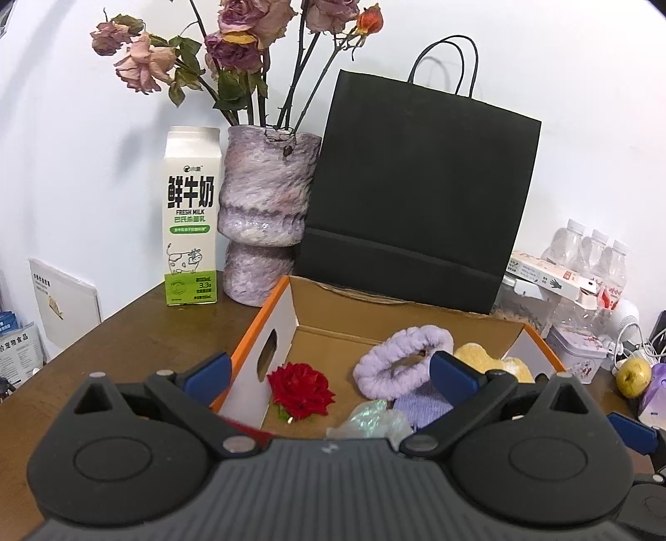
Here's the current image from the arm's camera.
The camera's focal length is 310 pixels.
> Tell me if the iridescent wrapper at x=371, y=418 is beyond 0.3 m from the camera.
no
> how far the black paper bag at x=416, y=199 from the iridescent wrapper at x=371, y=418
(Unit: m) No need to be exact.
0.24 m
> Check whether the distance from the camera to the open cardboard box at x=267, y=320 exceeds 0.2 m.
yes
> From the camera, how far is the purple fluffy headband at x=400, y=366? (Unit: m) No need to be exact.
0.29 m
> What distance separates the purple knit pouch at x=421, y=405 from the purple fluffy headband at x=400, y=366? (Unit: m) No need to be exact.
0.04 m
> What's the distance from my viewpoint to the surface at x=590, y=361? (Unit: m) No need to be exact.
0.34 m
